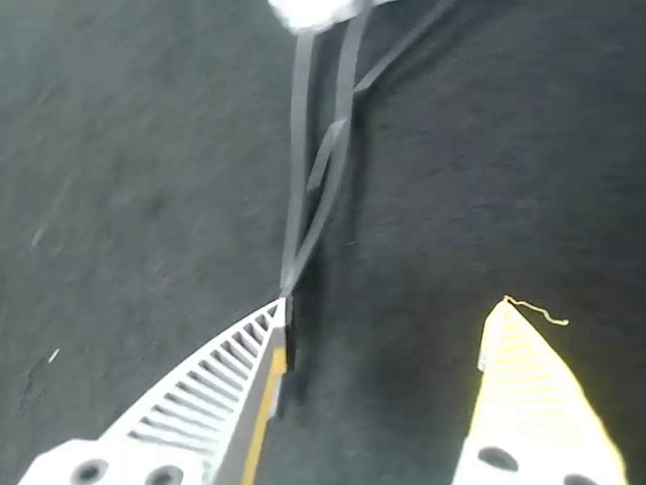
What's the distance to the surface at (37, 77) from the camera position? Approximately 0.220 meters.
Depth of the surface at (35, 293) from the viewer? Approximately 0.192 meters.
Which one is closer up, the surface at (423, 422) or the surface at (41, 82)? The surface at (423, 422).
How do the surface at (361, 193) and the surface at (123, 128) compare, which is closer to the camera? The surface at (361, 193).
camera to the surface at (585, 22) distance pls Approximately 0.148 meters.
